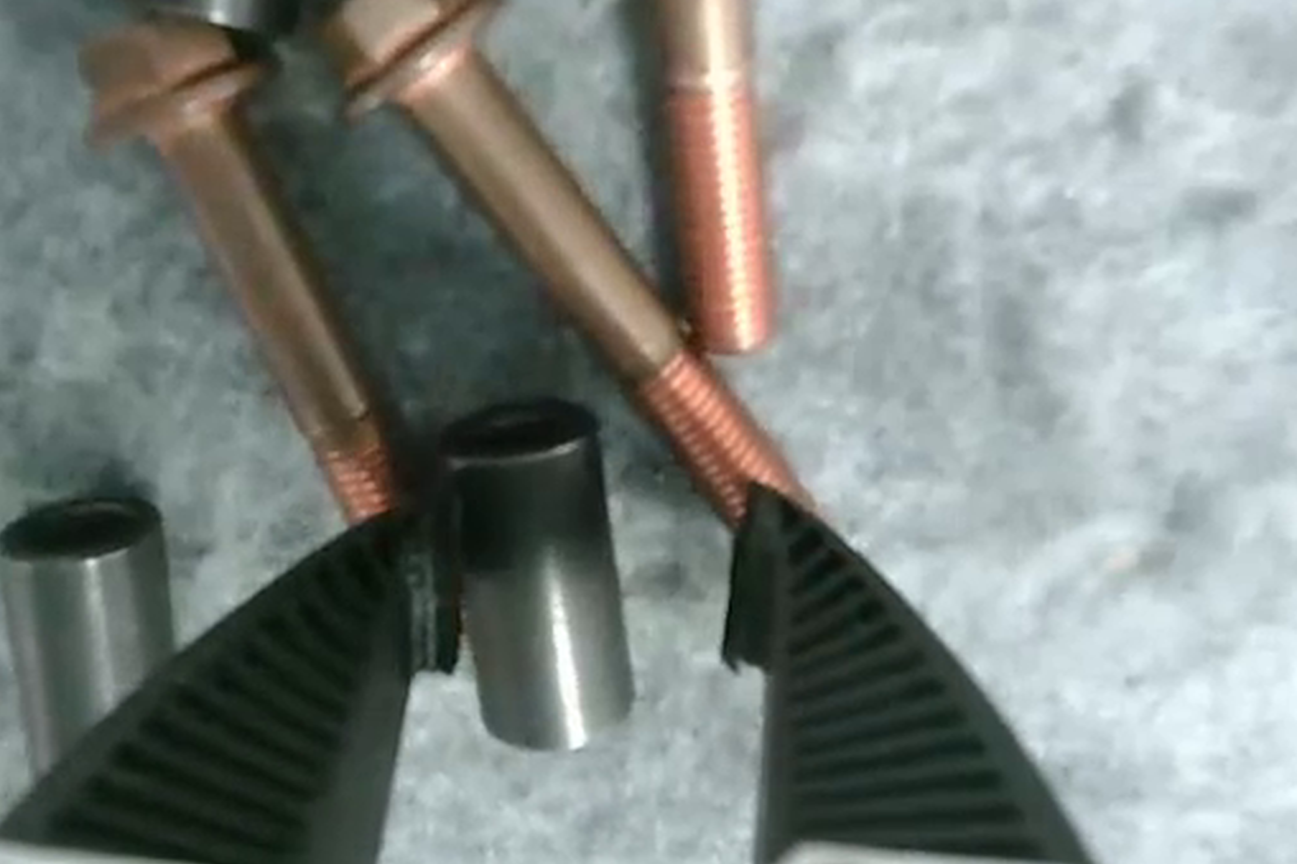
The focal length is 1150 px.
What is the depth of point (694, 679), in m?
0.136
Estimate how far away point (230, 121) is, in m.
0.116
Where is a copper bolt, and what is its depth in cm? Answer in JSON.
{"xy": [169, 80], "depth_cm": 11.0}
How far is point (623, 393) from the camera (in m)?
0.125
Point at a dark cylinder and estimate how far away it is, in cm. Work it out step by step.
Position in the image: (544, 600)
Opposite edges: (464, 586), (615, 566)
Apparent size = √((615 − 464)² + (586 − 566)²) = 152 px
Actual size ≈ 1.5 cm
Distance = focal length × actual size / apparent size = 1150 × 1.5 / 152 = 11.3 cm
